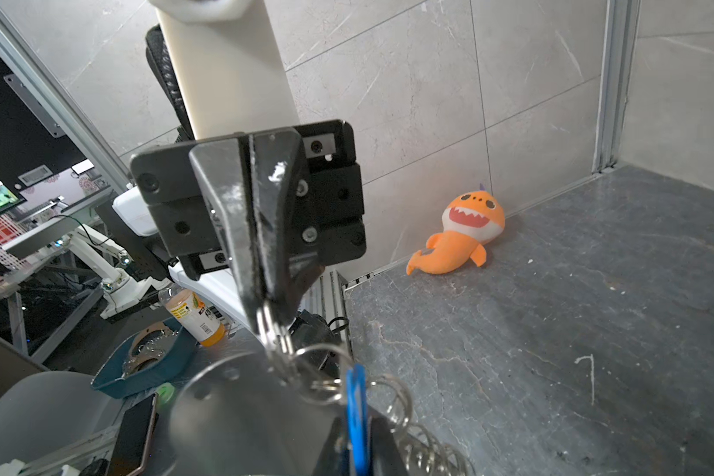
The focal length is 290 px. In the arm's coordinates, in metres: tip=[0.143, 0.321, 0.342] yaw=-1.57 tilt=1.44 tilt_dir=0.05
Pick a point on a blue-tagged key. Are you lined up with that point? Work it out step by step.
Blue-tagged key: at (358, 404)
Spot straight below the gripper: below the picture
Offset right in the picture ≈ 0.005 m
Offset up in the picture ≈ -0.001 m
Picture right, in the arm's axes = (cos(yaw), sin(yaw)) = (cos(-1.57), sin(-1.57)) = (0.001, -1.000)
Picture up, in the arm's axes = (-sin(yaw), cos(yaw)) = (1.000, 0.001)
Move = offset right × picture right + offset up × picture up = 0.005 × (0.001, -1.000) + (-0.001) × (1.000, 0.001) = (-0.001, -0.005) m
Target = tip + move = (0.143, 0.321) + (-0.001, -0.005) = (0.142, 0.316) m
Distance to move = √((-0.001)² + (-0.005)²) = 0.005 m
Lined up (within 0.02 m)? 0.005 < 0.02, so yes
